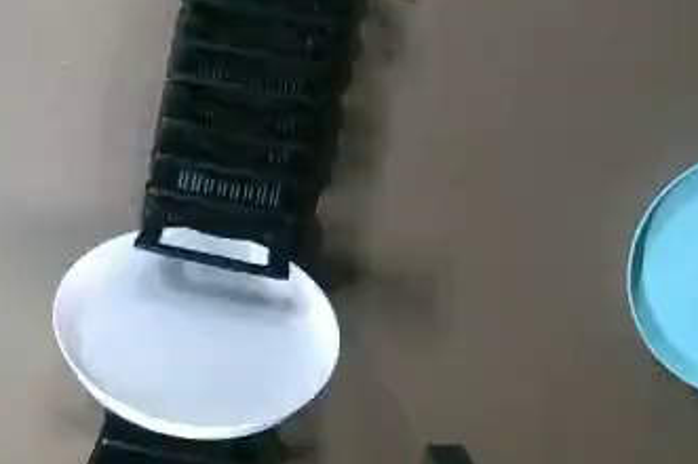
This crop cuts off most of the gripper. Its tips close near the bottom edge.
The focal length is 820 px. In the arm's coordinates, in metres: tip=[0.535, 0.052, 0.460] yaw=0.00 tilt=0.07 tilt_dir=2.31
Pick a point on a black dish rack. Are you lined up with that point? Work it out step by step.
Black dish rack: pixel (262, 76)
Spot straight below the gripper: (251, 205)
Offset right in the image ≈ 0.008 m
Offset up in the image ≈ 0.089 m
Image right, in the arm's axes = (cos(yaw), sin(yaw)) = (cos(0.00), sin(0.00)) = (1.000, 0.000)
Image up, in the arm's axes = (-sin(yaw), cos(yaw)) = (0.000, 1.000)
Move = offset right × image right + offset up × image up = 0.008 × (1.000, 0.000) + 0.089 × (0.000, 1.000) = (0.008, 0.089) m
Goal = tip + move = (0.535, 0.052) + (0.008, 0.089) = (0.543, 0.141) m
Length of the move = √(0.008² + 0.089²) = 0.089 m
Lined up (within 0.02 m)? 0.089 ≥ 0.02, so no
